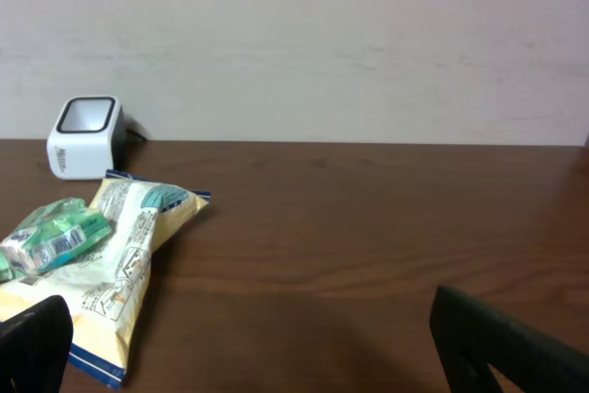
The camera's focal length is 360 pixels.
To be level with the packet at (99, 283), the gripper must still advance 145 millimeters.
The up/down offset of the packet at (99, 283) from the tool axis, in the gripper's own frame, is 102 millimeters down.
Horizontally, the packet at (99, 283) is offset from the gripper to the left.
